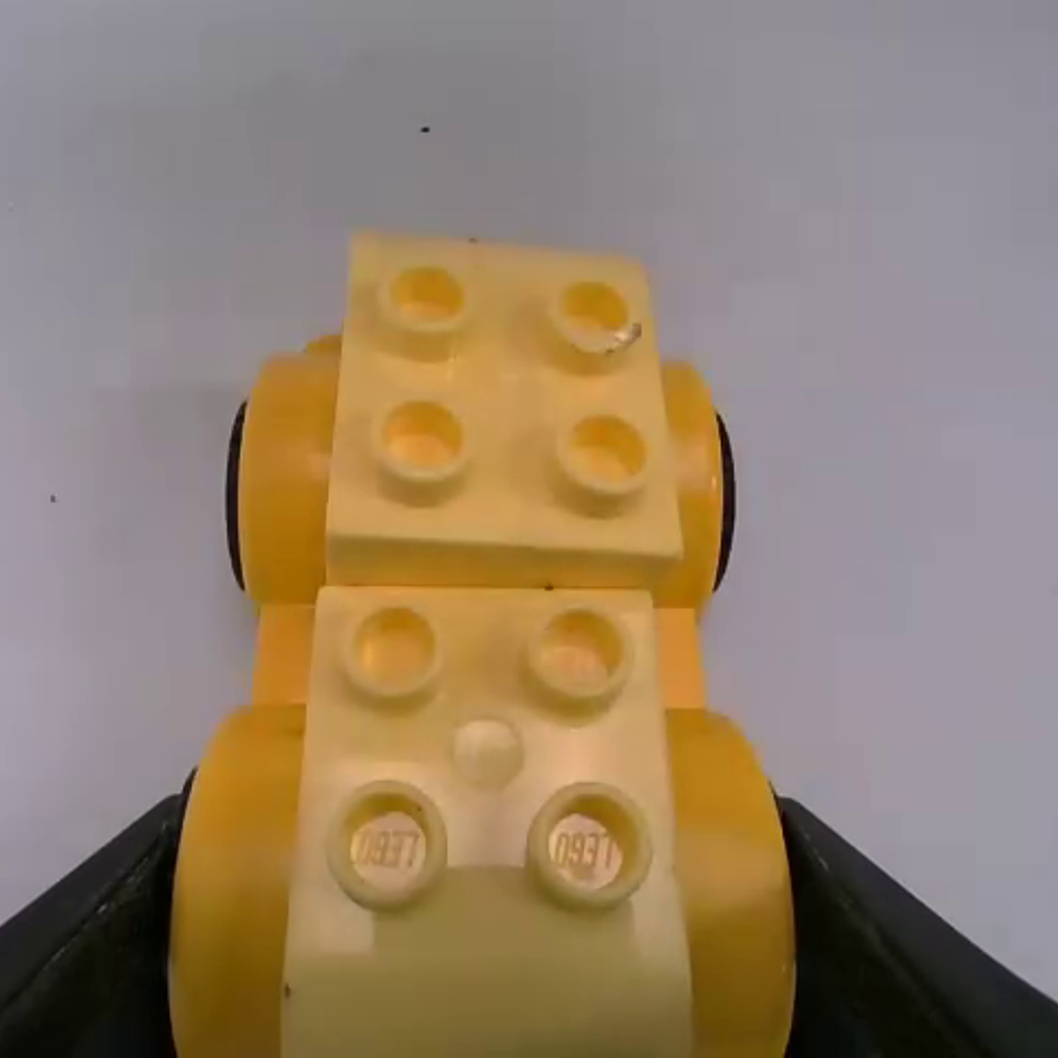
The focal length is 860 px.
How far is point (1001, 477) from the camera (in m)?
0.137
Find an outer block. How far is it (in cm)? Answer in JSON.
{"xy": [450, 937], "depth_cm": 6.7}
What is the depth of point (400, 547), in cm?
7.9
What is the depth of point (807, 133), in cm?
17.7
